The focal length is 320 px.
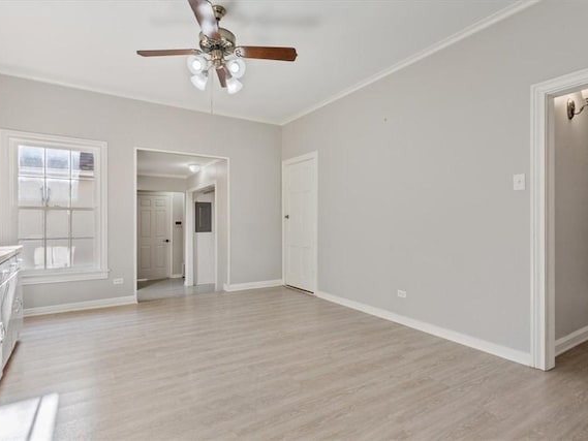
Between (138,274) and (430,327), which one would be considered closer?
(430,327)

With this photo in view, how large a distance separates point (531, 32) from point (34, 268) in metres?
5.62

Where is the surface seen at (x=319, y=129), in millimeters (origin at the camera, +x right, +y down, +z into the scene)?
(382, -1374, 4776)

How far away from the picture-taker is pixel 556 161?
112 inches

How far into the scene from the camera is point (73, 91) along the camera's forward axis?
3935 mm

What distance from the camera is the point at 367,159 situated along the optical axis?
4.01m

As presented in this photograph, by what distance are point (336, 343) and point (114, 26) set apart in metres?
3.54

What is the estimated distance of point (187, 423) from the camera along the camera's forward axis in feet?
5.83

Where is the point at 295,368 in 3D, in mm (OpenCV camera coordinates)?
(4, 1153, 2463)

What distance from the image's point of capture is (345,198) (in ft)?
14.2

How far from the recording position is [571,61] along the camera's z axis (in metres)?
2.35

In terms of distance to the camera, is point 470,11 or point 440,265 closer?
point 470,11

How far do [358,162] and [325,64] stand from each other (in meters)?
1.25

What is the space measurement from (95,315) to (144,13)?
10.9 ft

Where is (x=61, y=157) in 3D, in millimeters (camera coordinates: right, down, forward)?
(-3012, -817, 3963)

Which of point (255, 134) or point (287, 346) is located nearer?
point (287, 346)

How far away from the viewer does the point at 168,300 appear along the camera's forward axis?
4.61 m

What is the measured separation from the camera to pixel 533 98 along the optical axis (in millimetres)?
2516

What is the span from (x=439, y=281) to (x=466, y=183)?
38.8 inches

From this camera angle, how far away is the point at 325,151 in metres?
4.67

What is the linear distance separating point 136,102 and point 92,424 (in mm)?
4000

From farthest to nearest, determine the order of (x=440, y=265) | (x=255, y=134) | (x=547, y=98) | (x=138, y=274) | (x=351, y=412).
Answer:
(x=138, y=274)
(x=255, y=134)
(x=440, y=265)
(x=547, y=98)
(x=351, y=412)

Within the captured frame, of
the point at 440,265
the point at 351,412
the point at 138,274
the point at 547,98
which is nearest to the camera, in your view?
the point at 351,412
